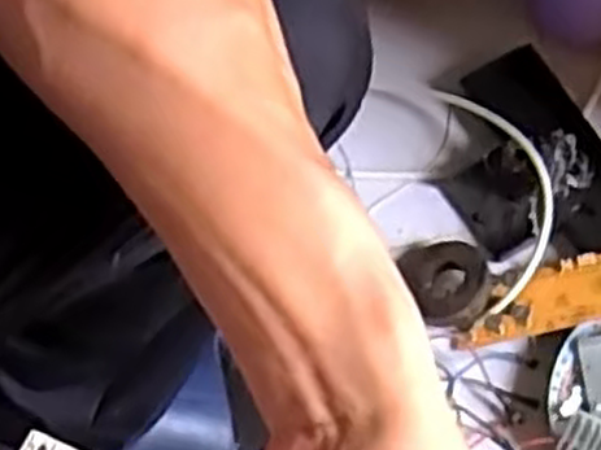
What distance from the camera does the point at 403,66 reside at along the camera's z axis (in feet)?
2.910

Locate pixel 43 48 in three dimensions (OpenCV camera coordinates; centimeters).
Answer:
(-8.2, -5.6, 34.1)

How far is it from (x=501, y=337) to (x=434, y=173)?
0.154 m

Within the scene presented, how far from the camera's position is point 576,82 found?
34.88 inches

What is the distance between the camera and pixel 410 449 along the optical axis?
0.965 ft

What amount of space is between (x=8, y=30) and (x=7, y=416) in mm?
348

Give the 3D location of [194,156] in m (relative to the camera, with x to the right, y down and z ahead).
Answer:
(-0.033, -0.021, 0.327)

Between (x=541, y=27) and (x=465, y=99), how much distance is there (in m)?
0.114

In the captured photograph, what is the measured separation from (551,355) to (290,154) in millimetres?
503

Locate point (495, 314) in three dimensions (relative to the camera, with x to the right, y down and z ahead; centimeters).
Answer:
(14.8, 6.8, 77.3)

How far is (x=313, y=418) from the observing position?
0.313 metres

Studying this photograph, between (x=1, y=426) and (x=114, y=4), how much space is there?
0.399m

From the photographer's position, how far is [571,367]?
0.772 m

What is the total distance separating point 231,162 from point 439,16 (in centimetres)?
62.2

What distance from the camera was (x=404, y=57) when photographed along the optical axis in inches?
35.16

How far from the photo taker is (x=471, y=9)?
35.53 inches

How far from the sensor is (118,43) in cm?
32.6

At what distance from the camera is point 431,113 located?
86.2 cm
